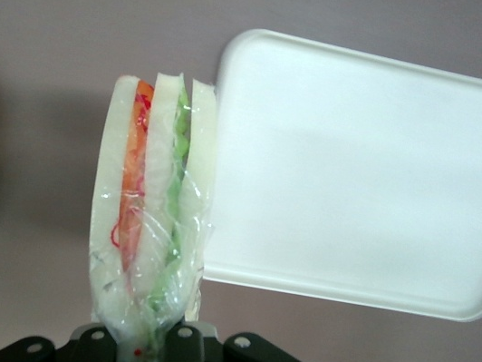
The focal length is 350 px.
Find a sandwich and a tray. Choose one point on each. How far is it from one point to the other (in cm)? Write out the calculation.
Sandwich: at (151, 203), depth ≈ 12.9 cm
Tray: at (346, 168), depth ≈ 36.3 cm
Difference in the image plane ≈ 17.5 cm
Depth difference = 36.3 − 12.9 = 23.4 cm
Straight-line distance = √(difference in the image plane² + depth difference²) = √(17.5² + 23.4²) = 29.2 cm
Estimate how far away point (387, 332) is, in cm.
43.0
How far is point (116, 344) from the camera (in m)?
0.114
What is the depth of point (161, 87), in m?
0.153
